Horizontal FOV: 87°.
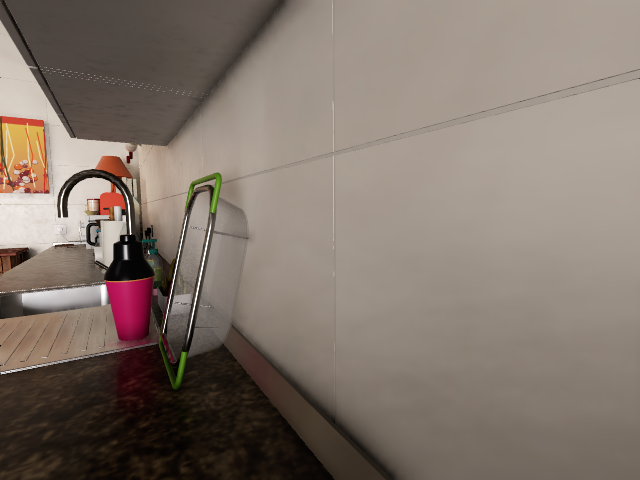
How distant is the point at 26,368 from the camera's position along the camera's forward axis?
603mm

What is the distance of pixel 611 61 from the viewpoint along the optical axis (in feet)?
0.537

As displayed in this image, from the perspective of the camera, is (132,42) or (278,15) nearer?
(278,15)

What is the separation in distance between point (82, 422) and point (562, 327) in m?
0.561

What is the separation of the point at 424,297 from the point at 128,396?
0.488 meters

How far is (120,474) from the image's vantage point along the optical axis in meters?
0.362

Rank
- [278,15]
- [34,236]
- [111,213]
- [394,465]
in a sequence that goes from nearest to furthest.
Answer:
[394,465]
[278,15]
[111,213]
[34,236]

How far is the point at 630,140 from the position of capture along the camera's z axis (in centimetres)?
15.9

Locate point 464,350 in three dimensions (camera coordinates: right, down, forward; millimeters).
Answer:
(105, 80, 243)

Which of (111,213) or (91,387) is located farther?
(111,213)

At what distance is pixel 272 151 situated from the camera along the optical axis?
0.514 m

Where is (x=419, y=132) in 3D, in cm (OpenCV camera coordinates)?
(8.0, -8.6, 26.8)

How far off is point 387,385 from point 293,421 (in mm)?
187

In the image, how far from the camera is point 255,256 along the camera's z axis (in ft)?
1.977

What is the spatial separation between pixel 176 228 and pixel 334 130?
46.24 inches

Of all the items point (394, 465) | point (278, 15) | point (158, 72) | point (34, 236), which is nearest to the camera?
point (394, 465)

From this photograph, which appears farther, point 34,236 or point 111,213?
point 34,236

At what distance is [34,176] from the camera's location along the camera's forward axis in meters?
2.671

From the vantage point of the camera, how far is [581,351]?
18.1 centimetres

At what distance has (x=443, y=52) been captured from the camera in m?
0.245

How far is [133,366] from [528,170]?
26.72 inches

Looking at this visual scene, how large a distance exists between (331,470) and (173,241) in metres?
1.308

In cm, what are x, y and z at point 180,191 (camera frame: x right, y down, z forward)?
(-51.7, -18.0, 124.3)
